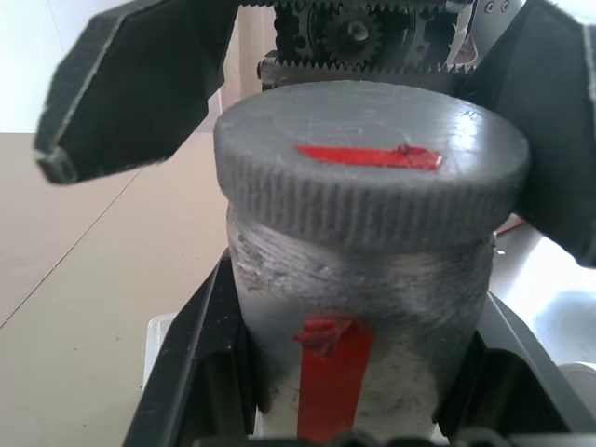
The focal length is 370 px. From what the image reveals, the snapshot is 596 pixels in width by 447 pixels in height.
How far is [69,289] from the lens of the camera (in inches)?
12.36

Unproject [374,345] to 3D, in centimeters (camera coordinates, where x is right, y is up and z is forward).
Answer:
(1.2, -1.9, 5.6)

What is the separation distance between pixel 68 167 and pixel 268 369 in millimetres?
50

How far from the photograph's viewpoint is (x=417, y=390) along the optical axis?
6.2 cm

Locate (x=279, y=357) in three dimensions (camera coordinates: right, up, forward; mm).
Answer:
(-3, -22, 60)

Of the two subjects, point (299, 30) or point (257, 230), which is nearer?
point (257, 230)

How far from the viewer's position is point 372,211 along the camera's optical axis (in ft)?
0.167

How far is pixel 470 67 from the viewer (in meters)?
0.089

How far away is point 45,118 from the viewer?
6.2 cm

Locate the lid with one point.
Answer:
[368,171]

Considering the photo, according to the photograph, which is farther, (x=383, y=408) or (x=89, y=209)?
(x=89, y=209)

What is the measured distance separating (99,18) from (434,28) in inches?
2.96

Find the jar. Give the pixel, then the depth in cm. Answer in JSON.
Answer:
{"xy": [358, 306], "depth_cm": 5.4}

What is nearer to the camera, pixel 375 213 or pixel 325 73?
pixel 375 213

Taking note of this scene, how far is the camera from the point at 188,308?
6.7 cm

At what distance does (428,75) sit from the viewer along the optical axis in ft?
0.310

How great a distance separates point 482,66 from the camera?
0.082 m

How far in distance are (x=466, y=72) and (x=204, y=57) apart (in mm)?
64

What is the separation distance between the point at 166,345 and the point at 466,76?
90 millimetres
